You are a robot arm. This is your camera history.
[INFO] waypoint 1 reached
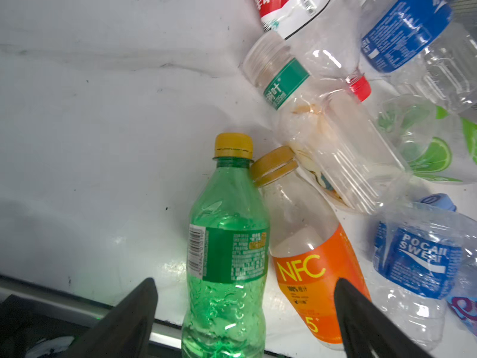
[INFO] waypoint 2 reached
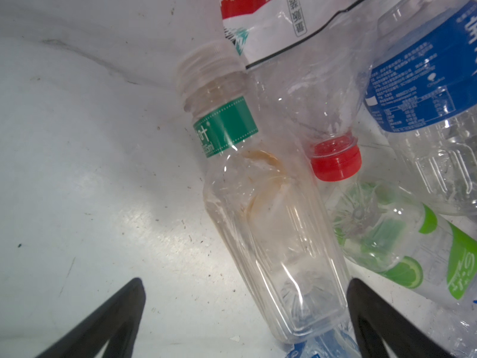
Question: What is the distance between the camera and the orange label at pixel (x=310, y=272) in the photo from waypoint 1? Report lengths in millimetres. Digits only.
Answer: 154

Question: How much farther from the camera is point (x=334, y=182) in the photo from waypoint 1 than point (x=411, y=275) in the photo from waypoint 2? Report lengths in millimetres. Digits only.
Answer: 41

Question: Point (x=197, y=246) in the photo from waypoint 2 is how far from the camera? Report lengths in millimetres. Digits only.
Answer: 154

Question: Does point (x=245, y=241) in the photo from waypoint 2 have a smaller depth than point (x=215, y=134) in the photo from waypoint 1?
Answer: yes

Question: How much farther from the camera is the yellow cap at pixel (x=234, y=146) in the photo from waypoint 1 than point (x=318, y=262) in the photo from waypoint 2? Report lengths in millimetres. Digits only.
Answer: 32

